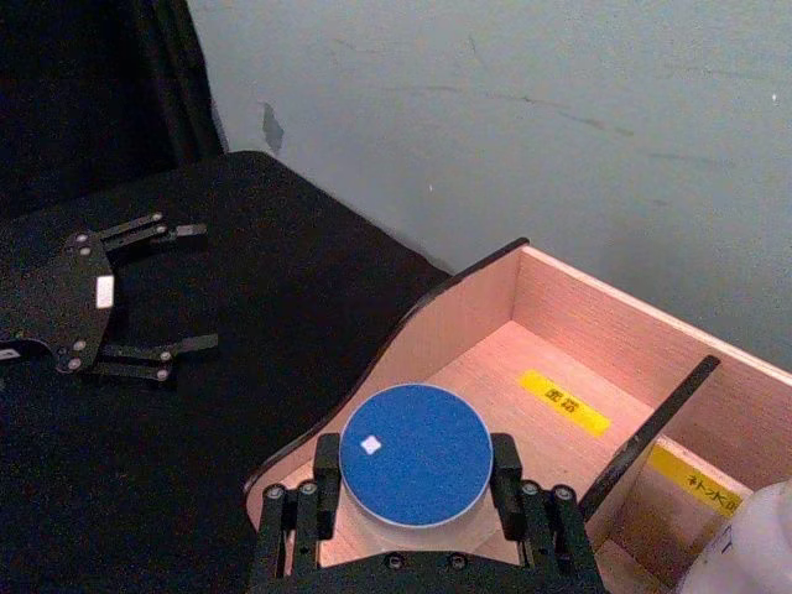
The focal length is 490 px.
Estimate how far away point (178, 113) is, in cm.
79.0
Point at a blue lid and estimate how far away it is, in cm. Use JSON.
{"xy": [416, 454], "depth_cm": 14.8}
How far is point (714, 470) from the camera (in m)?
0.17
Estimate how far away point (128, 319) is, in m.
0.46
